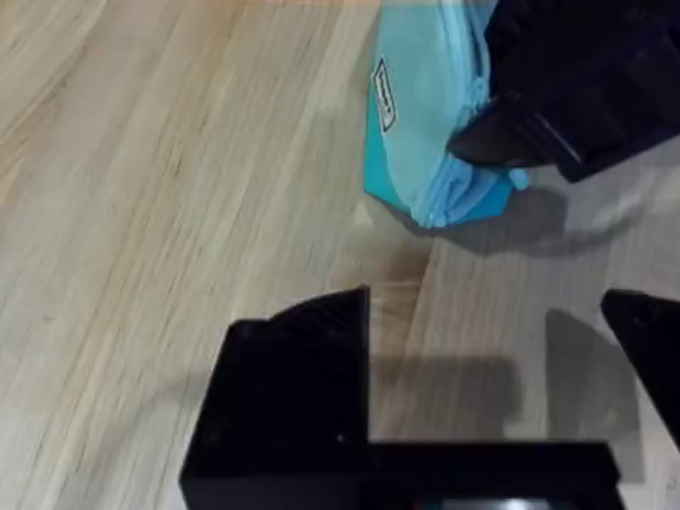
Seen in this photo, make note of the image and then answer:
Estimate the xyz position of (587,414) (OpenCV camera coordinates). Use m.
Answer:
(0.121, 0.078, 0.245)

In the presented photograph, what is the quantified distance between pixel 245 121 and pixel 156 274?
0.322 feet

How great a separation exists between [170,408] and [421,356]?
12.5 centimetres

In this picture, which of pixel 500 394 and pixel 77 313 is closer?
pixel 500 394

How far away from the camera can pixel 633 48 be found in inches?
4.96

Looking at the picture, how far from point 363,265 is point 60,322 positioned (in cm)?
15.7

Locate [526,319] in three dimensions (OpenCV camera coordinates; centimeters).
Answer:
(9.6, 3.3, 25.9)

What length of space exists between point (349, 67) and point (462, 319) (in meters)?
0.16

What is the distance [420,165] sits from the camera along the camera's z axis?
0.783 ft

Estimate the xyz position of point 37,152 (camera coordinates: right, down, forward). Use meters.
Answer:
(-0.167, -0.057, 0.298)

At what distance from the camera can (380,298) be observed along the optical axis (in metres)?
0.27

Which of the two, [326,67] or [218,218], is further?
[326,67]

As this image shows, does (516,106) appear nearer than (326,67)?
Yes

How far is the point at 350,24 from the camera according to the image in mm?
312

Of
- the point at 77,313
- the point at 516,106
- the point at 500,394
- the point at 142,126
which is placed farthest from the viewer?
the point at 142,126

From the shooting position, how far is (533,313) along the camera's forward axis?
0.26 meters

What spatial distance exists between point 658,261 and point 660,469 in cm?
10.4

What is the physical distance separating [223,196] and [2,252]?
0.12 meters

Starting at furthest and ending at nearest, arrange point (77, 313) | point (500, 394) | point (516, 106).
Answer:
1. point (77, 313)
2. point (500, 394)
3. point (516, 106)

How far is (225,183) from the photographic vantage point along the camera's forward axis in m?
0.29

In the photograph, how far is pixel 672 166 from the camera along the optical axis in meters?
0.28

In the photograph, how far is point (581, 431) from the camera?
24.4 cm

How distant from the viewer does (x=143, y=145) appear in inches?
11.66
